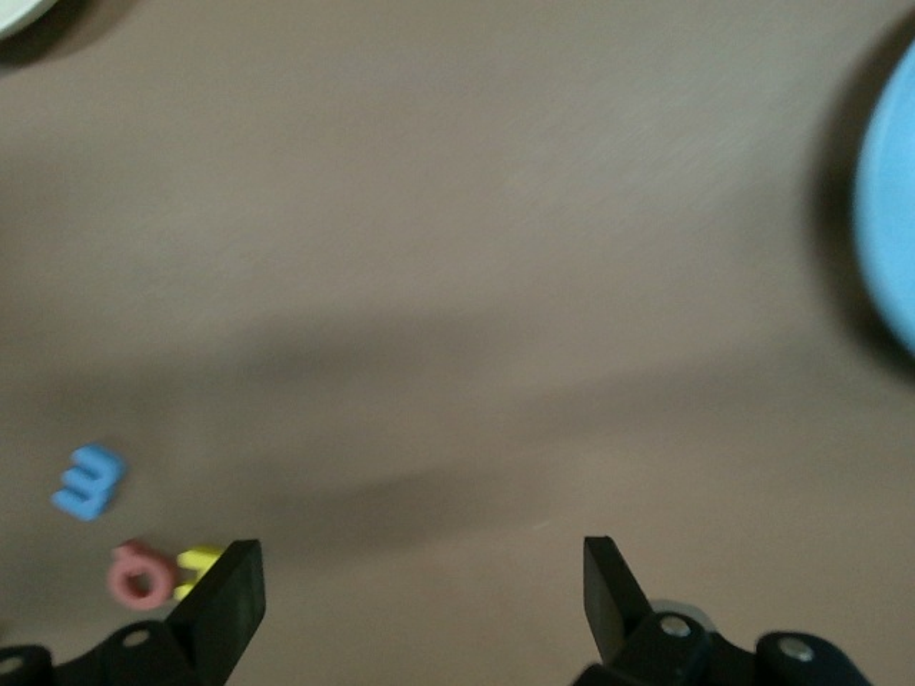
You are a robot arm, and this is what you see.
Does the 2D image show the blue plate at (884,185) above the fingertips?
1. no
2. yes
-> 2
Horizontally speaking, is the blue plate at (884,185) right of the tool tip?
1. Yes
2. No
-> 1
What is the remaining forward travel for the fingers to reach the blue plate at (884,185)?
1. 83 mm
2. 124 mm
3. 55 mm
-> 1
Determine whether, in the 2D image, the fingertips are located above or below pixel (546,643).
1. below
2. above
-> 2
